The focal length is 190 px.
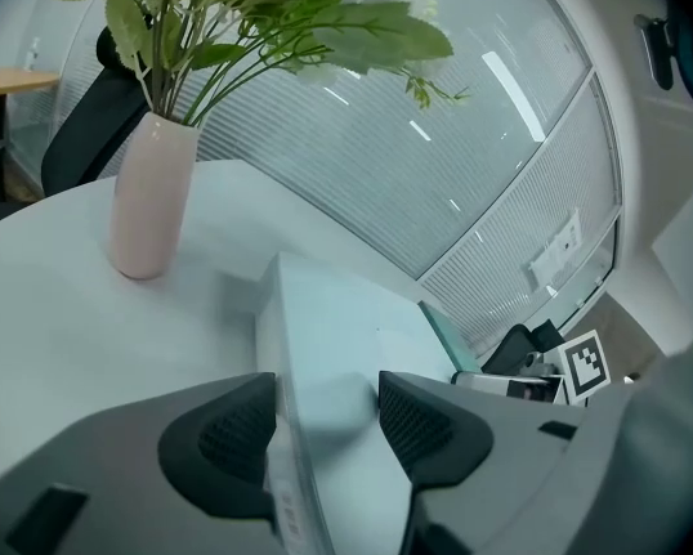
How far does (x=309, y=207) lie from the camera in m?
0.612

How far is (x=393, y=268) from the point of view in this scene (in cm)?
77.1

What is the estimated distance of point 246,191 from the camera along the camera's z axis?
399 millimetres

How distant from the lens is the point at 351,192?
684mm

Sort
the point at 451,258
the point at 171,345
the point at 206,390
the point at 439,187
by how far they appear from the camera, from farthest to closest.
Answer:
the point at 451,258
the point at 439,187
the point at 171,345
the point at 206,390

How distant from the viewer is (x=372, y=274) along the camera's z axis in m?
0.542

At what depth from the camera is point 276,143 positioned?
562 millimetres

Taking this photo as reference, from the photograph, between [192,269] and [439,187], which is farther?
[439,187]

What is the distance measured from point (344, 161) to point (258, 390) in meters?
0.715

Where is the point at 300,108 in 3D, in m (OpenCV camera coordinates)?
(-0.139, -0.552, 0.509)

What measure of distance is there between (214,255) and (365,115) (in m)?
0.653

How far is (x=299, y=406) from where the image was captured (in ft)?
0.265

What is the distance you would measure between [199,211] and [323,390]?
304mm

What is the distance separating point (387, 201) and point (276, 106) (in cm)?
51.4

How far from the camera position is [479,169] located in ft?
2.156

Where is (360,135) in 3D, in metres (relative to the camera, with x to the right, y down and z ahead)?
(0.052, -0.480, 0.579)

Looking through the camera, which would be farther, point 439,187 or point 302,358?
point 439,187
